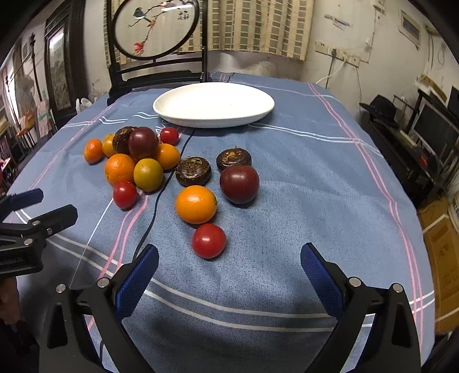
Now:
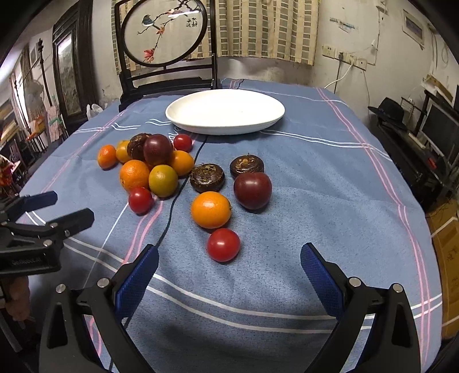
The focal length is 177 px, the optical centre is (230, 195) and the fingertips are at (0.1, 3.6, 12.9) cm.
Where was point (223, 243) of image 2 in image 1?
[208, 239]
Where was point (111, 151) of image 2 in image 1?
[98, 145]
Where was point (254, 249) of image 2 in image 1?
[240, 245]
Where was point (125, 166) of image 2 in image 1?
[110, 160]
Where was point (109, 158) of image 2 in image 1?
[95, 152]
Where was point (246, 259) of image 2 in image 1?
[232, 256]
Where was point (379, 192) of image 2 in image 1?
[370, 187]
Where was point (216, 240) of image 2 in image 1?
[201, 236]
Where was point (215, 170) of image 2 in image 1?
[201, 164]
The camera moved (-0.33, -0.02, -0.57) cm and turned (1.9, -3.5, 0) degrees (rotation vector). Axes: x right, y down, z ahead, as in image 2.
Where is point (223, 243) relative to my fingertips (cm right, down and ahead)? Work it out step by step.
Match in image 1: (208, 239)
Lens distortion: small
Corrected for the turn = (208, 239) rotated by (-1.9, 3.5, 0) degrees = (219, 245)
Parallax in x = 219 - 223 = -4 px, too small to triangulate
Depth by eye ≈ 14.5 cm
Right of the camera ≈ -0.6 cm
Down from the camera ≈ 4.1 cm
From the fingertips = (right, down, depth) - fingertips = (-0.6, 4.1, 14.5) - (0.1, 3.6, 12.9) = (-0.7, 0.5, 1.6) cm
Would the fingertips close on that exact spot? maybe
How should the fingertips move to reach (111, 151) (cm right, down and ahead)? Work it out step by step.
Match in image 1: (98, 145)
Lens distortion: too large to triangulate
Depth by eye ≈ 25.0 cm
Right of the camera ≈ -20.6 cm
Down from the camera ≈ -7.6 cm
From the fingertips = (right, down, depth) - fingertips = (-20.6, -7.6, 25.0) - (0.1, 3.6, 12.9) = (-20.7, -11.2, 12.1) cm
Would the fingertips close on that exact spot? no
